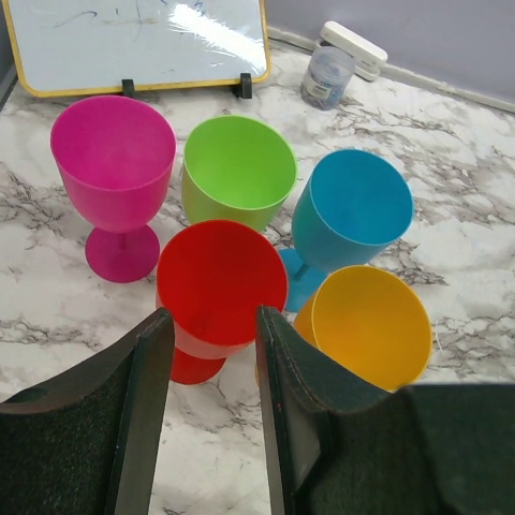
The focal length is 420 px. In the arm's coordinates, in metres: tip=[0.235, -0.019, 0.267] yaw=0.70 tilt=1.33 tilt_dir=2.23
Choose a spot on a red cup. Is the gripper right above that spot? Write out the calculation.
Red cup: at (220, 270)
Where the gripper would land: (173, 408)
Gap right in the picture ≈ 0.020 m
Gap up in the picture ≈ 0.075 m
Picture right, in the arm's axes = (cos(yaw), sin(yaw)) = (cos(0.70), sin(0.70)) = (0.765, 0.644)
Picture up, in the arm's axes = (-sin(yaw), cos(yaw)) = (-0.644, 0.765)
Move = gap right × picture right + gap up × picture up = 0.020 × (0.765, 0.644) + 0.075 × (-0.644, 0.765) = (-0.033, 0.070) m
Goal = tip + move = (0.235, -0.019) + (-0.033, 0.070) = (0.202, 0.051) m
Distance to move = √((-0.033)² + 0.070²) = 0.077 m
Lined up (within 0.02 m)? 0.077 ≥ 0.02, so no
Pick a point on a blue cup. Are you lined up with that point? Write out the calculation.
Blue cup: at (355, 204)
Where the gripper would land: (173, 408)
Gap right in the picture ≈ 0.142 m
Gap up in the picture ≈ 0.158 m
Picture right, in the arm's axes = (cos(yaw), sin(yaw)) = (cos(0.70), sin(0.70)) = (0.765, 0.644)
Picture up, in the arm's axes = (-sin(yaw), cos(yaw)) = (-0.644, 0.765)
Move = gap right × picture right + gap up × picture up = 0.142 × (0.765, 0.644) + 0.158 × (-0.644, 0.765) = (0.007, 0.212) m
Goal = tip + move = (0.235, -0.019) + (0.007, 0.212) = (0.242, 0.193) m
Distance to move = √(0.007² + 0.212²) = 0.212 m
Lined up (within 0.02 m)? 0.212 ≥ 0.02, so no
